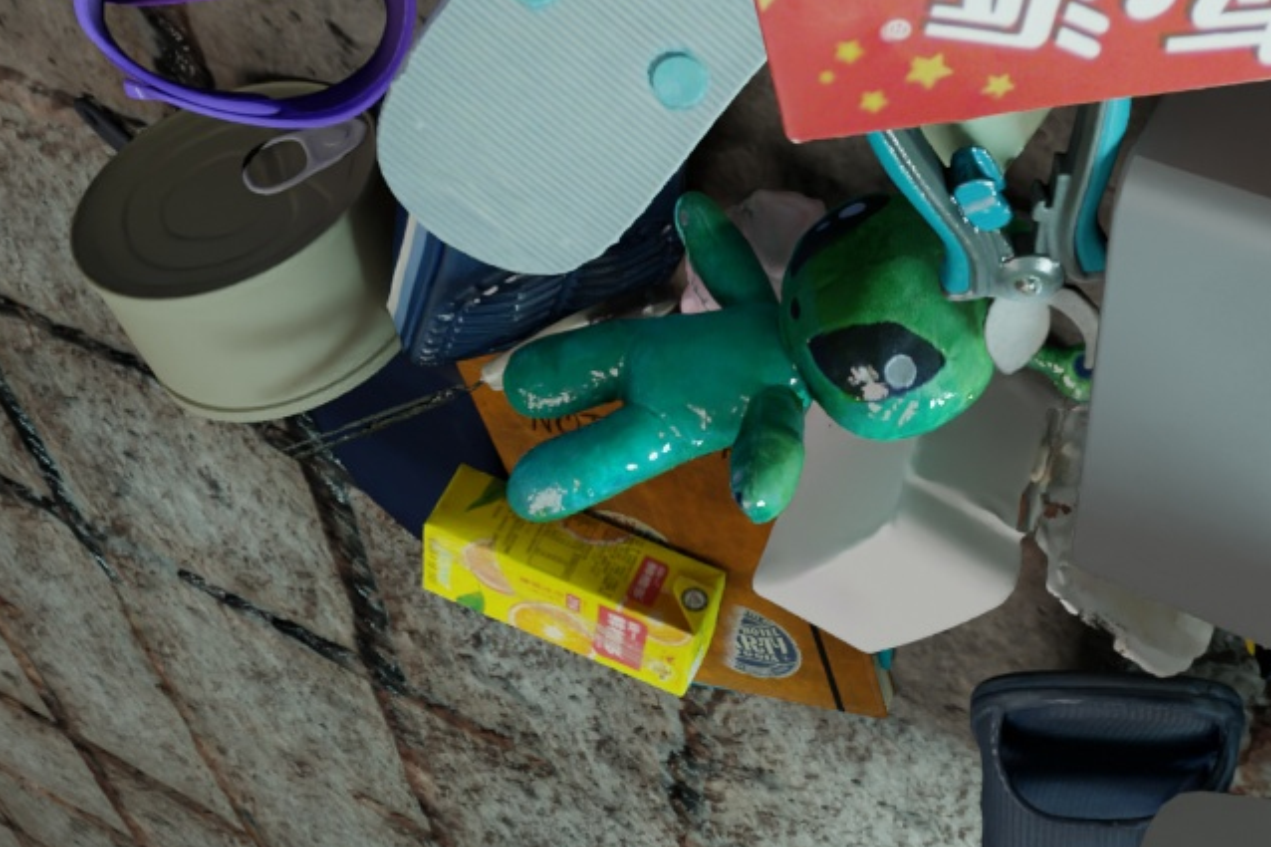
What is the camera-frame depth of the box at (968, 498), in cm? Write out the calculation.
Opposite edges: (753, 587), (1212, 625)
Physical size across the line of sight ≈ 16.1 cm
Apparent size = √((1212 − 753)² + (625 − 587)²) = 461 px
Focal length ≈ 1830 px
Distance = focal length × physical size ÷ apparent size = 1830 × 16.1 ÷ 461 = 63.9 cm
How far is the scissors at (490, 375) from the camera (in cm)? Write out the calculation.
Opposite edges: (298, 446), (694, 288)
Physical size across the line of sight ≈ 16.0 cm
Apparent size = √((694 − 298)² + (446 − 288)²) = 426 px
Distance = focal length × physical size ÷ apparent size = 1830 × 16.0 ÷ 426 = 68.7 cm
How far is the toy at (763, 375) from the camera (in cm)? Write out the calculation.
Opposite edges: (506, 360), (998, 368)
Physical size across the line of sight ≈ 15.8 cm
Apparent size = √((998 − 506)² + (368 − 360)²) = 492 px
Distance = focal length × physical size ÷ apparent size = 1830 × 15.8 ÷ 492 = 58.8 cm
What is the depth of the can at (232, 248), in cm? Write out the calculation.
Opposite edges: (69, 248), (393, 248)
Physical size across the line of sight ≈ 13.2 cm
Apparent size = 393 − 69 = 324 px
Distance = focal length × physical size ÷ apparent size = 1830 × 13.2 ÷ 324 = 74.6 cm
